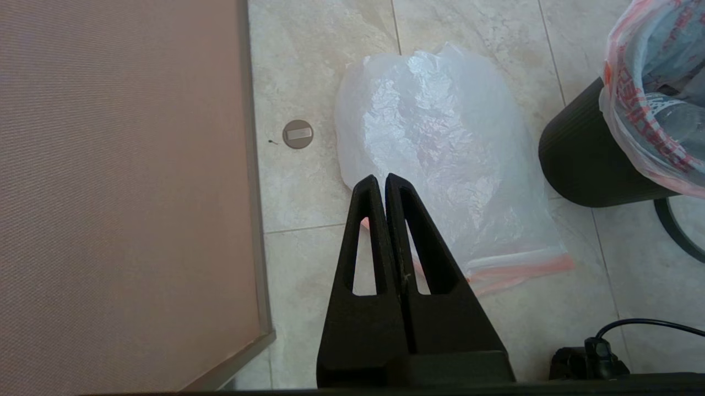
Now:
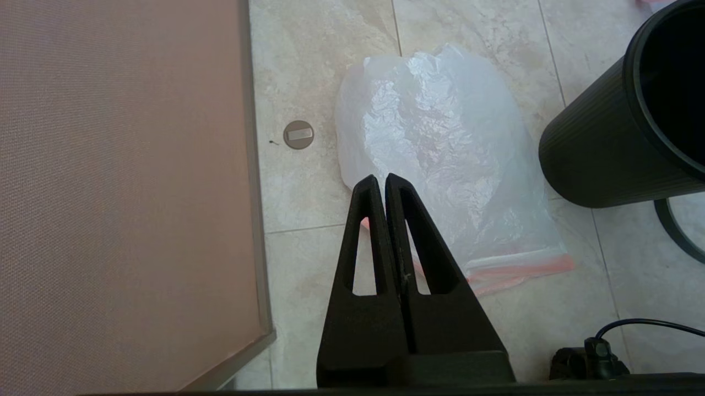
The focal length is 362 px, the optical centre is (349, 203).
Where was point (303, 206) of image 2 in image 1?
[303, 206]
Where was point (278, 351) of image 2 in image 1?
[278, 351]
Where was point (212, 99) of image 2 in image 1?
[211, 99]
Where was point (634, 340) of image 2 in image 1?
[634, 340]
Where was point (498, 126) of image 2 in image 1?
[498, 126]
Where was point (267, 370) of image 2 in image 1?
[267, 371]
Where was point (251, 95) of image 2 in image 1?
[250, 94]
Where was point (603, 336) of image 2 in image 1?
[604, 336]
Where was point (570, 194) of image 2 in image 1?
[570, 194]
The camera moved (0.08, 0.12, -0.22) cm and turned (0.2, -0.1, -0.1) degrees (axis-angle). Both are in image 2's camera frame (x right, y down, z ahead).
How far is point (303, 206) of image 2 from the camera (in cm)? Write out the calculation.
In image 1: (303, 206)
Lens distortion: small
With the camera's turn undone = (303, 206) rotated by (-0.2, 0.1, 0.1) degrees = (304, 207)
Shift in x = 304 - 303 = 1 px, too small to triangulate
Estimated depth ~ 66.9 cm
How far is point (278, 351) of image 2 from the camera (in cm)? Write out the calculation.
In image 1: (278, 351)
Lens distortion: small
With the camera's turn undone = (278, 351) rotated by (-0.2, 0.1, 0.1) degrees = (278, 352)
Shift in y = 352 - 351 = 1 px, too small to triangulate
Estimated depth ~ 61.6 cm
